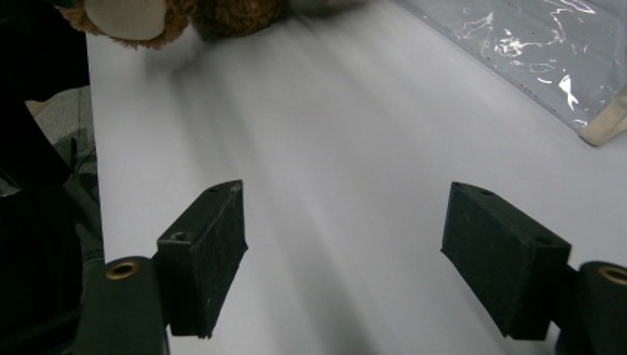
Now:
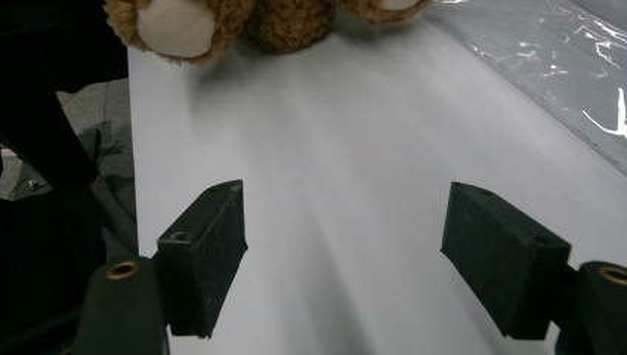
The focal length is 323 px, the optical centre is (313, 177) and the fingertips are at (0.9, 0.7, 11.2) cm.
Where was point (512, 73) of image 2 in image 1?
[467, 41]
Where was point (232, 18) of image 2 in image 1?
out of view
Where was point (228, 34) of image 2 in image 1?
[181, 14]
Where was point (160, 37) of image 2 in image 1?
[112, 19]
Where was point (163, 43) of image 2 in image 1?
[115, 26]
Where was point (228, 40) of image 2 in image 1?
[181, 20]
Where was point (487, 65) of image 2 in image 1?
[442, 35]
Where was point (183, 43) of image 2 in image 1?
[136, 25]
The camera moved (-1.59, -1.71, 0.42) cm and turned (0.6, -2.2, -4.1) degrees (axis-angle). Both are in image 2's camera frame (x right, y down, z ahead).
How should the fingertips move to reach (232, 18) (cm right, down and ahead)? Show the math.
In image 1: out of view, so can't triangulate
Estimated depth ≈ 21.9 cm
Right of the camera = (x - centre x) × depth / focal length = (232 - 313) × 21.9 / 323 = -5.5 cm
Down from the camera = (y - centre y) × depth / focal length = (18 - 177) × 21.9 / 323 = -10.8 cm
From the fingertips = (right, down, depth) - fingertips = (-5.5, -10.8, 21.9) - (0.9, 0.7, 11.2) = (-6.4, -11.5, 10.7) cm
Between the fingers? no
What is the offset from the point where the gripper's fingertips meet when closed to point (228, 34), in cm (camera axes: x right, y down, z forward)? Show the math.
In image 1: (181, 14)
Lens distortion: small
With the camera's turn undone = (181, 14) rotated by (-0.6, 2.2, 4.1) degrees = (207, 12)
Parallax in y = 12 - 34 = -22 px
Pixels from centre = 12 - 177 = -165 px
Depth = (focal length × move down - pixels from centre × move ahead) / parallax = (323 × (-1.71) - (-165) × 0.42) / (-22) = (-552.33 - (-69.3)) / (-22) = -483.03 / (-22) = 22.0 cm
Right of the camera = (x - centre x) × depth / focal length = (228 - 313) × 22.0 / 323 = -5.8 cm
Down from the camera = (y - centre y) × depth / focal length = (34 - 177) × 22.0 / 323 = -9.7 cm
From the fingertips = (right, down, depth) - fingertips = (-5.8, -9.7, 22.0) - (0.9, 0.7, 11.2) = (-6.7, -10.4, 10.8) cm
Between the fingers? no
